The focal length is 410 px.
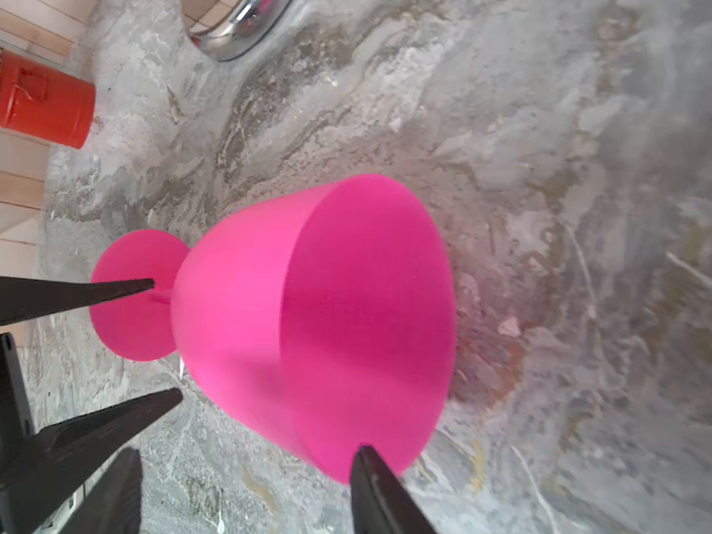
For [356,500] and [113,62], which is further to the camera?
[113,62]

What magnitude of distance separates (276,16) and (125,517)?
25.0 cm

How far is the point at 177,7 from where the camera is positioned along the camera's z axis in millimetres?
336

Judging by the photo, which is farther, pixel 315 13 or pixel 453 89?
pixel 315 13

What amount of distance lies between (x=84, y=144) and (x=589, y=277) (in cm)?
57.3

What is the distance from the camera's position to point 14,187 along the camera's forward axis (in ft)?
2.087

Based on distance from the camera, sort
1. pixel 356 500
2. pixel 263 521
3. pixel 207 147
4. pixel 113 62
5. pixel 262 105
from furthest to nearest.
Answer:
pixel 113 62
pixel 207 147
pixel 262 105
pixel 263 521
pixel 356 500

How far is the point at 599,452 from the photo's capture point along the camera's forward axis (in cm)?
13.4

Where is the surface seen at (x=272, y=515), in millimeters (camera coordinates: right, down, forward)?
(-42, 111, 200)

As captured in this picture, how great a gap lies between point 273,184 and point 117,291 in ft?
0.333

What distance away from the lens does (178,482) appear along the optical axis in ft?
0.828

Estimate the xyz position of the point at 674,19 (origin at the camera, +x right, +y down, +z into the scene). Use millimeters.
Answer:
(81, -63, 133)

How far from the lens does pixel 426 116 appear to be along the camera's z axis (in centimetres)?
17.3

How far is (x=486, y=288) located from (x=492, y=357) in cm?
2.1

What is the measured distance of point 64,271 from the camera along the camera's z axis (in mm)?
473

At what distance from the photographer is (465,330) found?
0.156 metres

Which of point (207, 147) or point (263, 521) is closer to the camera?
point (263, 521)

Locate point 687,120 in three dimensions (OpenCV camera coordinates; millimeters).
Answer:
(81, -36, 129)

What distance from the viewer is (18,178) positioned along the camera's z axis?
25.26 inches

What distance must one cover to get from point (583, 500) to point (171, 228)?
10.75 inches

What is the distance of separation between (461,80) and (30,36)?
836 millimetres

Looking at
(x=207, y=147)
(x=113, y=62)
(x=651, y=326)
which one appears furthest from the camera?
(x=113, y=62)

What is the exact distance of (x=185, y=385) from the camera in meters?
0.259
